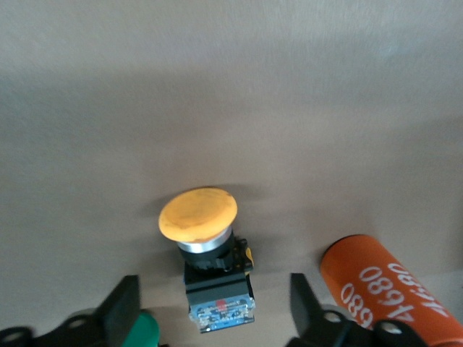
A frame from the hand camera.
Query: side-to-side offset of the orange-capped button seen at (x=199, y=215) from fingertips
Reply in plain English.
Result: That's 0.6 cm left.
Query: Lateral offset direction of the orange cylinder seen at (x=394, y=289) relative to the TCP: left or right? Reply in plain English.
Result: From what I can see, right.
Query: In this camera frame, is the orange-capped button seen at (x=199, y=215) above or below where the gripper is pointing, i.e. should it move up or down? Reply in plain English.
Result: Should be up.
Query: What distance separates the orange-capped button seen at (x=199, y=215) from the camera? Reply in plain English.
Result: Depth: 13.5 cm.
